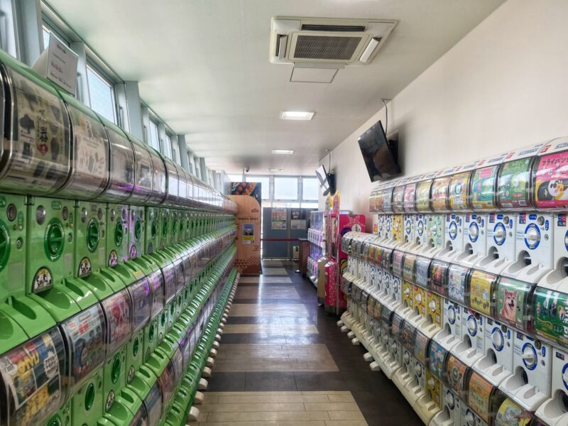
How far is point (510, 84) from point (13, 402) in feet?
10.3

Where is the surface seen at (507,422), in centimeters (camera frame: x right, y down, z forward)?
(119, 112, 198)

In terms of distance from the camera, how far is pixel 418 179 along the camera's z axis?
3514mm

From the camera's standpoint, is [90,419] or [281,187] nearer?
[90,419]

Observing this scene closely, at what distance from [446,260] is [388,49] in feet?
6.75

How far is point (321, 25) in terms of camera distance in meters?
2.98

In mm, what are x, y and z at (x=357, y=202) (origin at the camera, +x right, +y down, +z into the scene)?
(1404, -197, 7078)

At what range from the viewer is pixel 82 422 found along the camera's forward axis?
1328 mm

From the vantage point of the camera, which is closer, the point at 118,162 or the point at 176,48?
the point at 118,162

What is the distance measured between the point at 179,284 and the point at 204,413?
1.46 metres

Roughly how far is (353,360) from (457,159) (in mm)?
2664

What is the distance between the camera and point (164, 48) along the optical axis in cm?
357

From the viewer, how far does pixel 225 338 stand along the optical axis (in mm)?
5258

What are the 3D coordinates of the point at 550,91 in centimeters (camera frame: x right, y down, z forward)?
(163, -74, 226)

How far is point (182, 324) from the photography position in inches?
115

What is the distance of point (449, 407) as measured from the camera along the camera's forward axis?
109 inches

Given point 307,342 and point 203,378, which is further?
point 307,342

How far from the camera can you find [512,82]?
2.61m

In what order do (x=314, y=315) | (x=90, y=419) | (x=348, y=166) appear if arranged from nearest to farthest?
(x=90, y=419) → (x=314, y=315) → (x=348, y=166)

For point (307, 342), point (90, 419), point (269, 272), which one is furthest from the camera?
point (269, 272)

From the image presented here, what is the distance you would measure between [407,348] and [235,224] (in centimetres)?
746

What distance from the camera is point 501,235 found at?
230 cm

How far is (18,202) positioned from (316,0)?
2.46m
